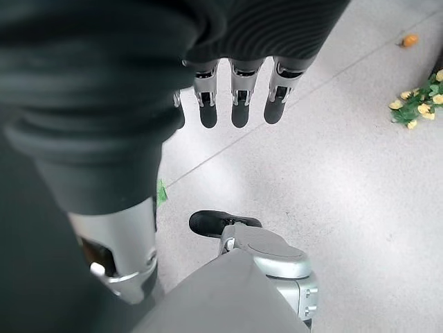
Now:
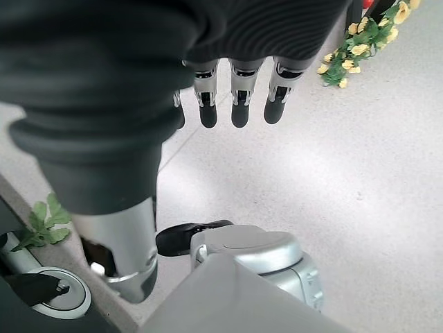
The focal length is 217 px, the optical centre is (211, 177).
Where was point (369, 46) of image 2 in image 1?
out of view
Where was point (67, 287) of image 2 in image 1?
hidden
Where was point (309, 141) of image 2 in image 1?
[357, 171]
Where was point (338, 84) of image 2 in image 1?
[407, 124]
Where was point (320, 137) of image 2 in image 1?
[370, 171]
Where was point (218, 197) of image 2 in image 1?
[254, 197]
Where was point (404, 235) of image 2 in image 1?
[419, 286]
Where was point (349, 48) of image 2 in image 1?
[431, 94]
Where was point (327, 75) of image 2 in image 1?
[398, 111]
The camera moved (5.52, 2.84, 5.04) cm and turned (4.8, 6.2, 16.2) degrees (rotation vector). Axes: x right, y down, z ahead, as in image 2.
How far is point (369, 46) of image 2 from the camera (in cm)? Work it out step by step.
In image 1: out of view, so can't triangulate
Depth ~ 48.7 cm
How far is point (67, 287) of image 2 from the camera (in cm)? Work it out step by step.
In image 1: hidden, so can't triangulate
Depth ~ 48.4 cm
